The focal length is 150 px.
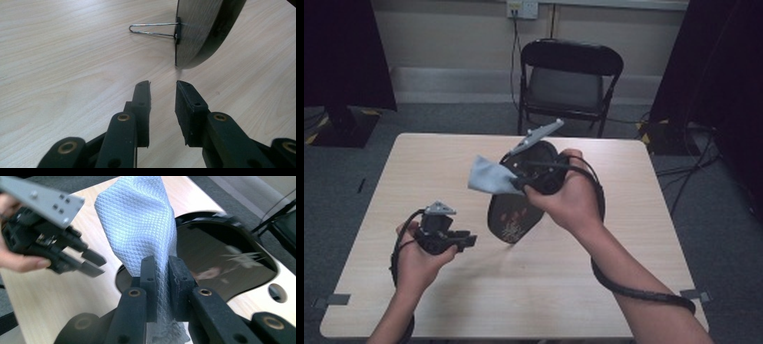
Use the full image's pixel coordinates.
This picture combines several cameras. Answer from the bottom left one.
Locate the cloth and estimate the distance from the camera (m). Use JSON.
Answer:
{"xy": [140, 221], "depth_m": 0.117}

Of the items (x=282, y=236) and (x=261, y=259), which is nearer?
(x=261, y=259)

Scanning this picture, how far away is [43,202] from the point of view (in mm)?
161

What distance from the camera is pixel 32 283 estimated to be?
12.78 inches

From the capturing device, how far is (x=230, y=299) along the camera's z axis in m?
0.250

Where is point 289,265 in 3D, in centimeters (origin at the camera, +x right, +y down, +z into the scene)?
(111.5, 4.8, 118.1)

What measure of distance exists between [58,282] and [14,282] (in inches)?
3.55

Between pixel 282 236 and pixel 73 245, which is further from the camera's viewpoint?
pixel 282 236

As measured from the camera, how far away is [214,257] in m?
0.171

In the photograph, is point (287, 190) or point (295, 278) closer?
point (295, 278)

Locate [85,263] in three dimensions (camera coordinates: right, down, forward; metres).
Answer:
(-0.099, 0.006, 0.241)

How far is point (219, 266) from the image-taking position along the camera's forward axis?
18.2 centimetres

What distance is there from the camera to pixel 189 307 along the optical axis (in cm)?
7.6

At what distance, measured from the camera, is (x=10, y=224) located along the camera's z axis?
172mm

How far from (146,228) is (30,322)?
32.7cm

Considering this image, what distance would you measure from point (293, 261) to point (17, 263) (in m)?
1.671

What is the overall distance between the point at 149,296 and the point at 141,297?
0.011m

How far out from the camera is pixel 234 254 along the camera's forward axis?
16.3 centimetres
